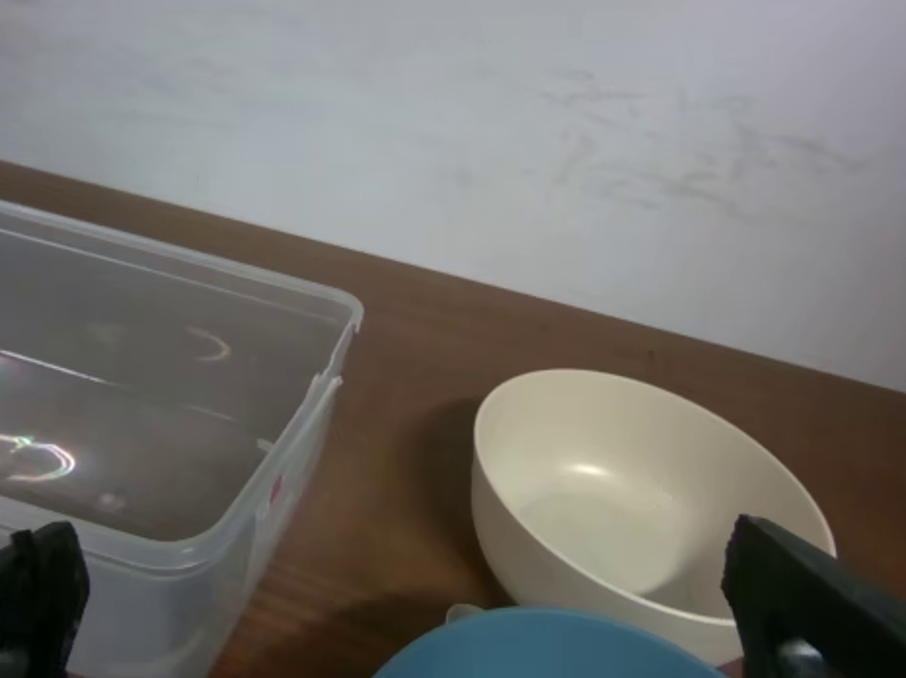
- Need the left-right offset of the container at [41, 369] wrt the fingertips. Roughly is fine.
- left by 22 centimeters
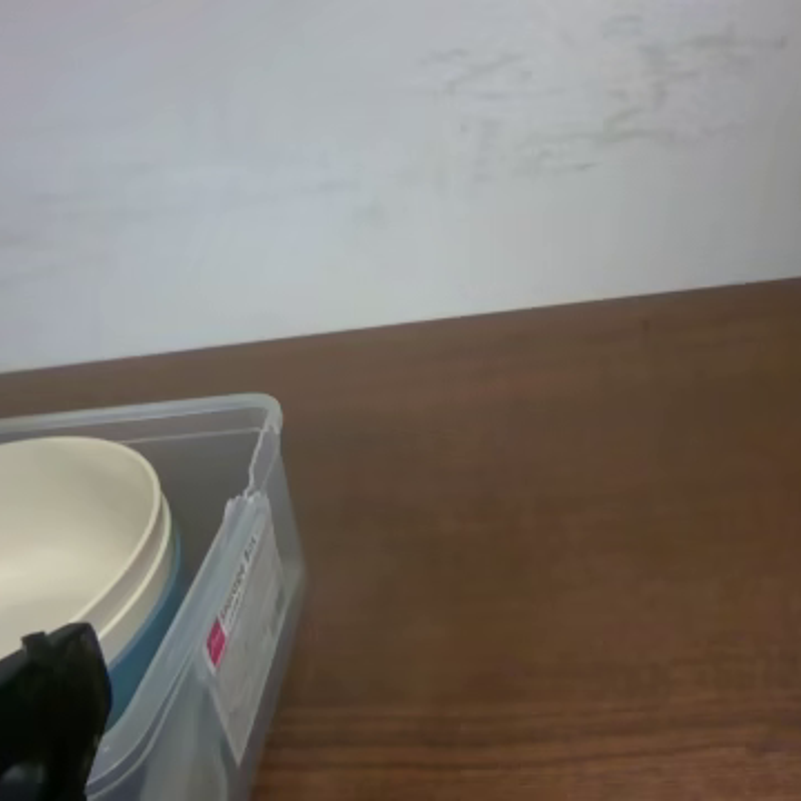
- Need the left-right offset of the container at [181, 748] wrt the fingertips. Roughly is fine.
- left by 8 centimeters
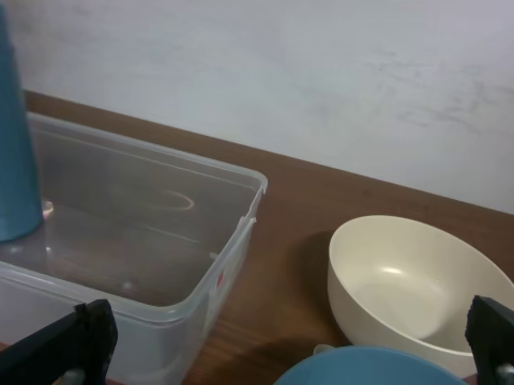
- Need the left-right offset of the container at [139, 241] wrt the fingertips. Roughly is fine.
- left by 15 centimeters
